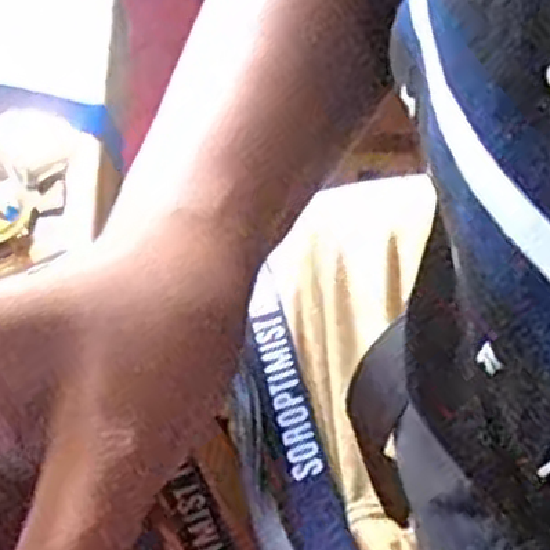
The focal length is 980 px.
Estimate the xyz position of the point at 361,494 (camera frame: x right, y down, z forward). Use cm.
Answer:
(3.9, 9.9, 45.5)

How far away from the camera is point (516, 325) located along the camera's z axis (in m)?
0.231

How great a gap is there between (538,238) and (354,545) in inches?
10.26

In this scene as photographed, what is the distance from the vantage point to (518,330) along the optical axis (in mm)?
231

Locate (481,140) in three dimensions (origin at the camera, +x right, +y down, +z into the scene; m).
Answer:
(0.047, -0.031, 0.224)

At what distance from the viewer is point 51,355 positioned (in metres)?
0.188

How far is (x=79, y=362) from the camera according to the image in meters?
0.188

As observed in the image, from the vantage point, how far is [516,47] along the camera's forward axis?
213 mm

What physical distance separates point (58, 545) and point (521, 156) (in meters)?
0.126

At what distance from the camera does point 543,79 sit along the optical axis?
210mm

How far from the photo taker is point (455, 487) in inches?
13.36

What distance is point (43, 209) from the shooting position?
445mm

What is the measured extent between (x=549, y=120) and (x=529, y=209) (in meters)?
0.021

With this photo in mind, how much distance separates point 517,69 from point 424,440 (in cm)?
17.0

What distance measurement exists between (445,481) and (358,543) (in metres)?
0.113

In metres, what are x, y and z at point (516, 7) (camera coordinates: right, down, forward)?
(0.052, -0.058, 0.211)

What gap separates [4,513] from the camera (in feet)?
0.717
